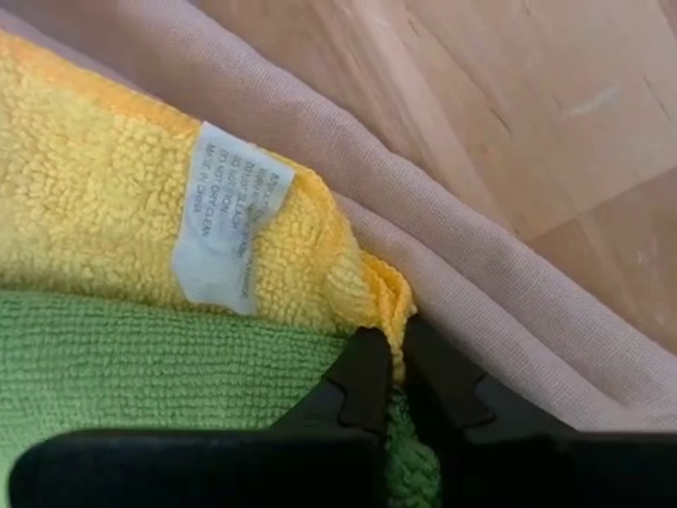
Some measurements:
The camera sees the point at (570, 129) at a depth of 9.3cm.
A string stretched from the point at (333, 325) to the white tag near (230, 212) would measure 3.3cm.
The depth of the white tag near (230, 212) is 9.8cm.
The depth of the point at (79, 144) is 9.9cm.
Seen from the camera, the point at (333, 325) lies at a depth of 10.1cm.
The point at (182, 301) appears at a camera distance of 10.6cm.
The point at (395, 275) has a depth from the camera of 10.0cm.
